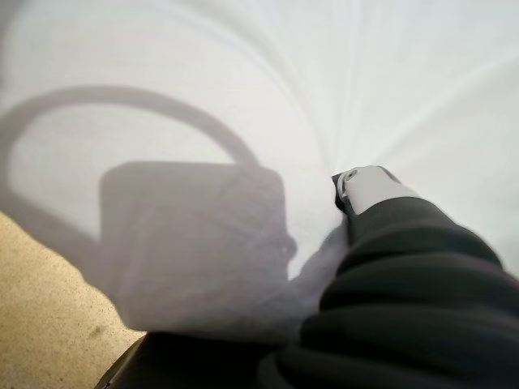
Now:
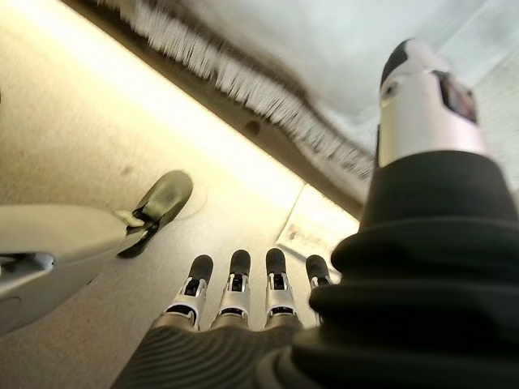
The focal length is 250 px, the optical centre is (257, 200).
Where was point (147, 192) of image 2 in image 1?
[114, 362]
